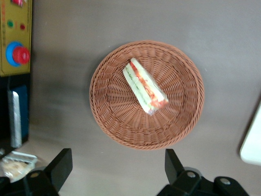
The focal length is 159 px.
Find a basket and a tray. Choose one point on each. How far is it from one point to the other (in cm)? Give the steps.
Basket: at (110, 111), depth ≈ 47.3 cm
Tray: at (253, 143), depth ≈ 47.3 cm
Offset in the image plane ≈ 43.8 cm
Depth offset = 47.3 - 47.3 = 0.0 cm
Straight-line distance = sqrt(offset in the image plane^2 + depth offset^2) = sqrt(43.8^2 + 0.0^2) = 43.8 cm
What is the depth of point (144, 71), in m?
0.373
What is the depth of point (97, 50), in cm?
43.4
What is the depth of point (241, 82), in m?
0.424
